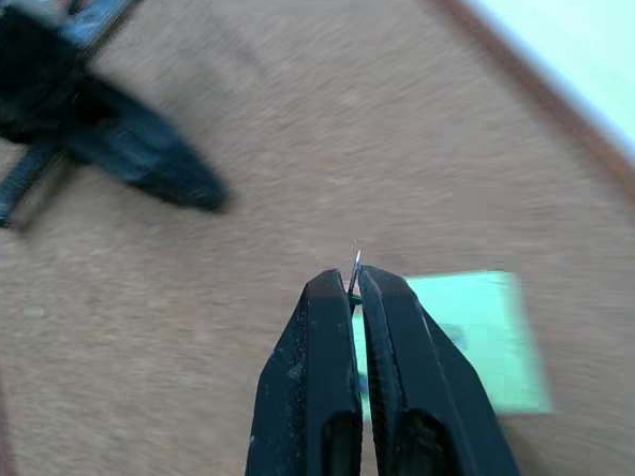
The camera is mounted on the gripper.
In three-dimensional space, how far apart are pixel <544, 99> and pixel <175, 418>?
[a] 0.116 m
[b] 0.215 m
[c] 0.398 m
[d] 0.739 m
b
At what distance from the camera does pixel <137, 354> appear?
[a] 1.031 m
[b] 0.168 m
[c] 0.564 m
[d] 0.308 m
b
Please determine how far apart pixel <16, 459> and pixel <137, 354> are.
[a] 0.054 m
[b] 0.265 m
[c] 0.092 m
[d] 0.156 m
a
